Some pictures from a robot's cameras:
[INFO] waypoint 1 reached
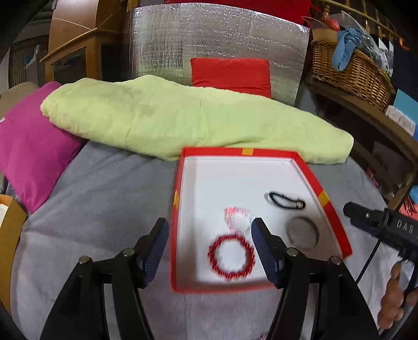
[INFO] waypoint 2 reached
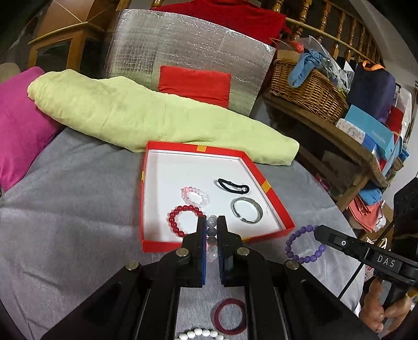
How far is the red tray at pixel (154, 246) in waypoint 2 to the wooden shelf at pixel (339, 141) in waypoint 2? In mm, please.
about 710mm

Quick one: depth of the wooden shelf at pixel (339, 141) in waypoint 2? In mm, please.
about 477mm

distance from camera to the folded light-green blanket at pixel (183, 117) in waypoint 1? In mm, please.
about 312mm

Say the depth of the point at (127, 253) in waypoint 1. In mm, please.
about 72mm

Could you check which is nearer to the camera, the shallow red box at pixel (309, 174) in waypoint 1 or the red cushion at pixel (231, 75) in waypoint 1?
the shallow red box

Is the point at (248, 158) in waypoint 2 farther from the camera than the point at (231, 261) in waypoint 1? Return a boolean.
true

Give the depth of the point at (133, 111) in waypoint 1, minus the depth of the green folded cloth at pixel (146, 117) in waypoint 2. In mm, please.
-67mm

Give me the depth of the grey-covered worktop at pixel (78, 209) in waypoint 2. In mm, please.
about 190mm

